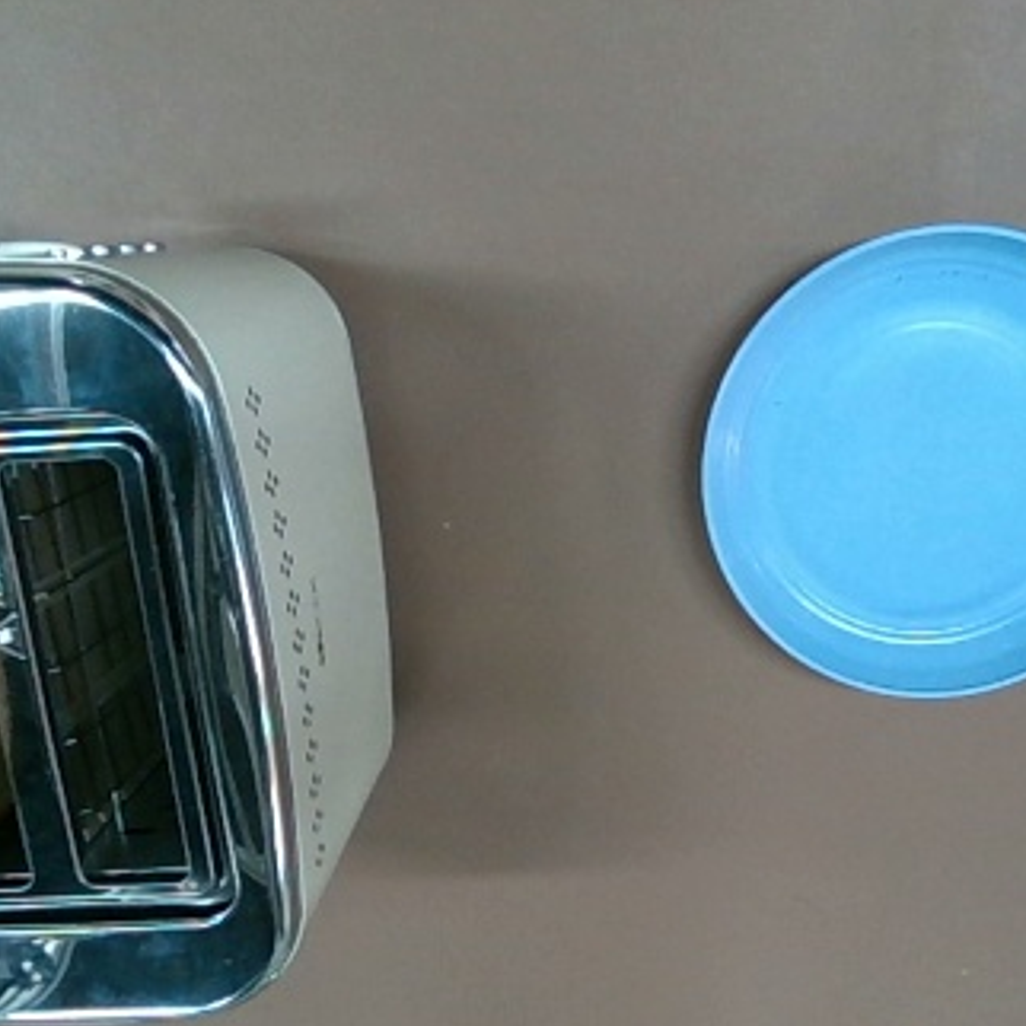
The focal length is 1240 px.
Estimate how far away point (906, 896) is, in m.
0.60
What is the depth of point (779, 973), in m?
0.61
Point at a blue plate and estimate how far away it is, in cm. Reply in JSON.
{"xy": [947, 425], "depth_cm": 52.1}
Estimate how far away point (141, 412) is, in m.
0.35
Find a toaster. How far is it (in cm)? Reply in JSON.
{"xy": [135, 425], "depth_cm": 34.8}
